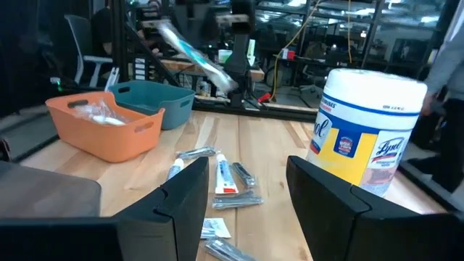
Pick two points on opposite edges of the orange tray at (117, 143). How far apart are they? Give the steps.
Physical span ≈ 20.5 cm
Edge pixels: (48, 108), (157, 141)
Span in pixels = √((157 − 48)² + (141 − 108)²) = 114 px
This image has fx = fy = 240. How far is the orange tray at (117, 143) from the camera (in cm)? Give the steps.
Distance from the camera = focal length × physical span ÷ span in pixels = 240 × 20.5 ÷ 114 = 43.2 cm
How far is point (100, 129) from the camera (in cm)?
38.6
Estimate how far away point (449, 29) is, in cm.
366.0
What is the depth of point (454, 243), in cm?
3.6
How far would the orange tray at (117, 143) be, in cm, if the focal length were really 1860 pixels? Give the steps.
Distance from the camera = focal length × physical span ÷ span in pixels = 1860 × 20.5 ÷ 114 = 334.5 cm
